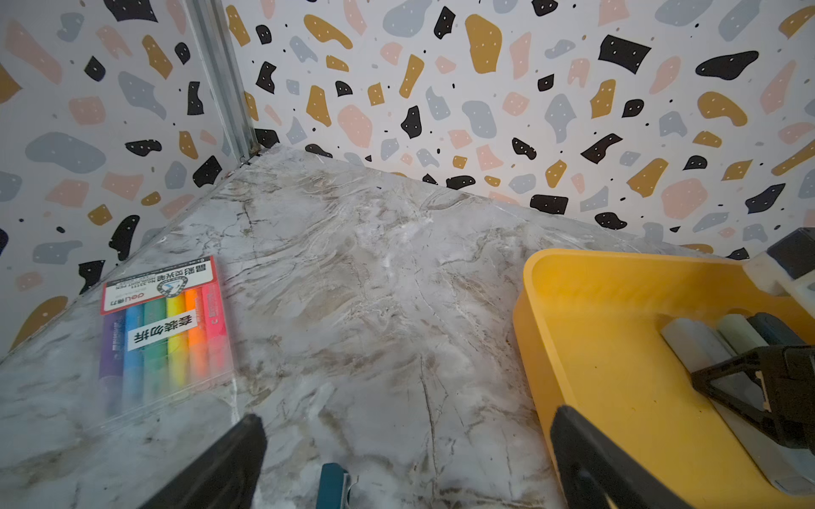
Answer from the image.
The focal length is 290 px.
Can you tell how far the rainbow highlighter packet is from the camera? No need to be exact.
Answer:
23 cm
Side offset from my fingertips to the rainbow highlighter packet? No need to be exact.
Answer:
left: 19 cm
